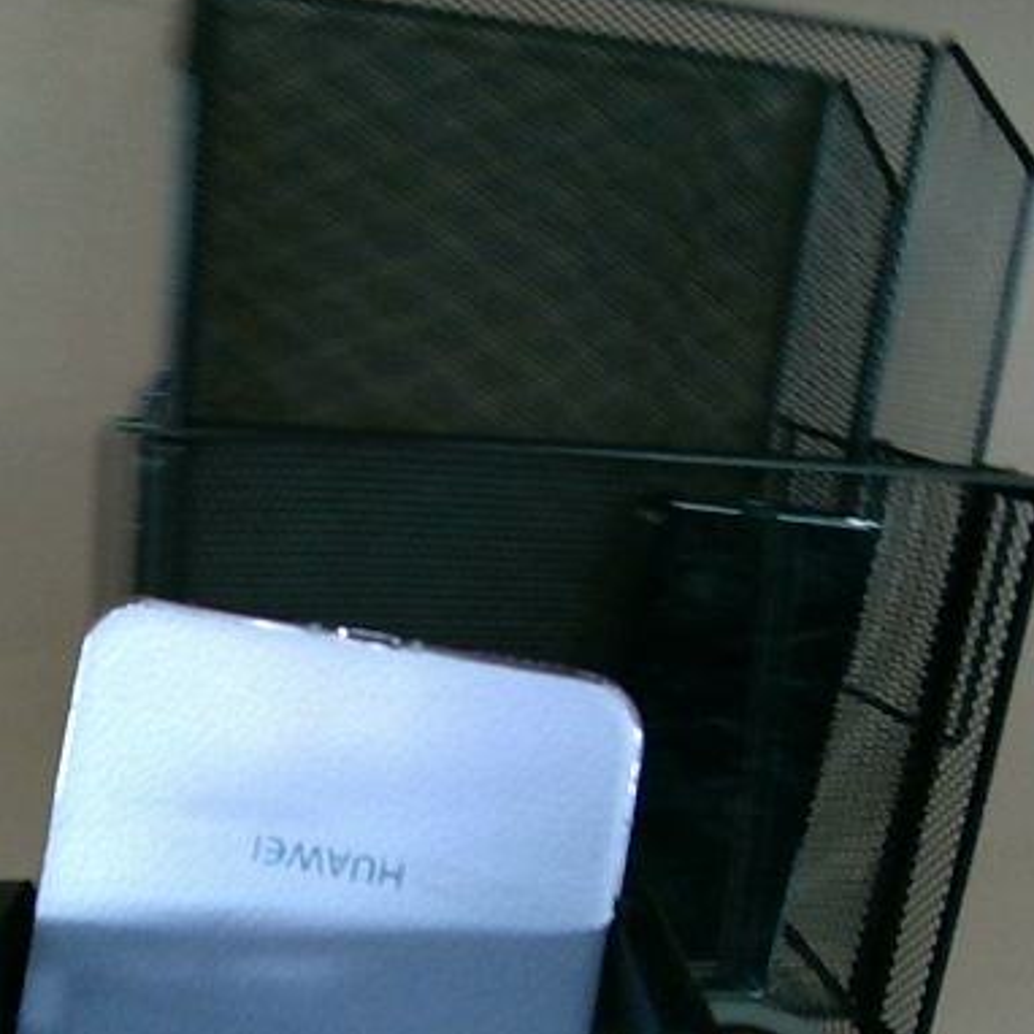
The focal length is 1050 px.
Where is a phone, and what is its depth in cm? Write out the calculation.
Pixel: (336, 856)
Edge pixels: (42, 883), (597, 977)
Apparent size = √((597 - 42)² + (977 - 883)²) = 563 px
Physical size ≈ 7.3 cm
Distance = focal length · physical size / apparent size = 1050 · 7.3 / 563 = 13.6 cm
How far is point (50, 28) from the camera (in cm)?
35.1
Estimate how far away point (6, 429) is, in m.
0.379
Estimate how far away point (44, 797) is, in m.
0.414
